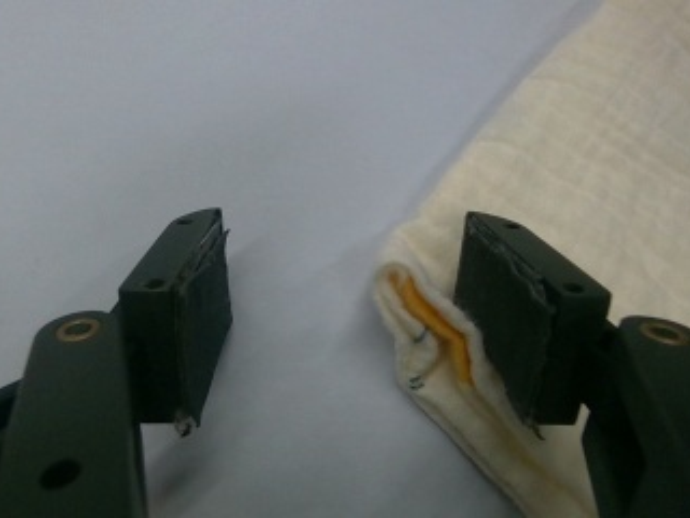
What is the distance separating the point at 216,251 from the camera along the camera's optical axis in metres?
0.087

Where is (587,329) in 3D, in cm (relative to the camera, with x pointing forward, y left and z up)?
(7.2, -3.6, -1.0)

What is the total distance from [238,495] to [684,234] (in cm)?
13.5

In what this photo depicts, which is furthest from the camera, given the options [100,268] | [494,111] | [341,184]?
[494,111]

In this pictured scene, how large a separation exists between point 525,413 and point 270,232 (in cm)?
7.0

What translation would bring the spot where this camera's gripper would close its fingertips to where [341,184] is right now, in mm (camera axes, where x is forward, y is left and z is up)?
(20, -2, 16)

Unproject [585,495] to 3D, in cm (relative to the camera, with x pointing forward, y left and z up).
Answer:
(8.4, -4.2, -4.1)

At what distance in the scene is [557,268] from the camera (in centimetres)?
7.8

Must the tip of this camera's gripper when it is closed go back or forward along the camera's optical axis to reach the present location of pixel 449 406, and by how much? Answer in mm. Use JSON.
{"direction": "back", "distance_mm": 21}

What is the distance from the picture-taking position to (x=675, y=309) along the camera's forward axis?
11.7 cm

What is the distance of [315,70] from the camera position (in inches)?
5.80

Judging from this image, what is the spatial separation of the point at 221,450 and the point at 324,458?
0.021 m

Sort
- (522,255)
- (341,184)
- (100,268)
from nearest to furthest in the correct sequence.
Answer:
(522,255), (100,268), (341,184)

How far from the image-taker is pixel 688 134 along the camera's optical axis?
155mm

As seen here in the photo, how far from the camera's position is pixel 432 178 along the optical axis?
132 millimetres

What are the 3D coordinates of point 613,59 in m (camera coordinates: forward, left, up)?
(0.166, -0.092, 0.068)

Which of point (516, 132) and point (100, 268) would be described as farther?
point (516, 132)

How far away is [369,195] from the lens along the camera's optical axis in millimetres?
127

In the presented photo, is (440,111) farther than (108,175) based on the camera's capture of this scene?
Yes

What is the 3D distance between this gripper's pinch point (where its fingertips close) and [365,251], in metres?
0.014

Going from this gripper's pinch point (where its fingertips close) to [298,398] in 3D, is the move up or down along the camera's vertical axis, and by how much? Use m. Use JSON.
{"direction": "down", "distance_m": 0.034}

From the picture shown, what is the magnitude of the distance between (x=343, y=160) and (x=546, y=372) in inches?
3.15

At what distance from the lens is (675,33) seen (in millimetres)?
176

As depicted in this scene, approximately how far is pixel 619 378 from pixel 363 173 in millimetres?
83

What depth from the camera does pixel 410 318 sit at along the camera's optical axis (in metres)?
0.094

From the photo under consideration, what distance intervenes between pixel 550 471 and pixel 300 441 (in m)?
0.047

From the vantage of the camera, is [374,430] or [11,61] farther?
[11,61]
